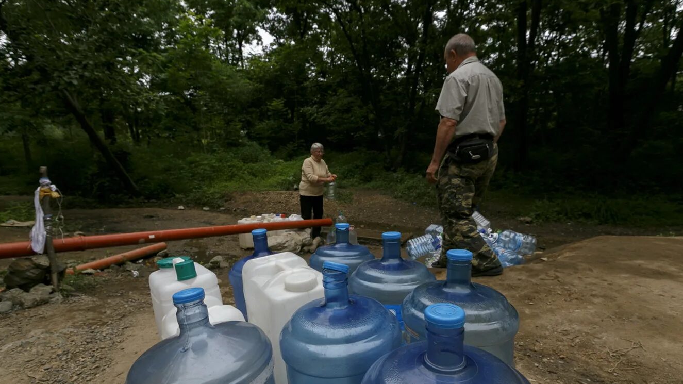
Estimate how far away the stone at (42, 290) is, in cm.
341.2
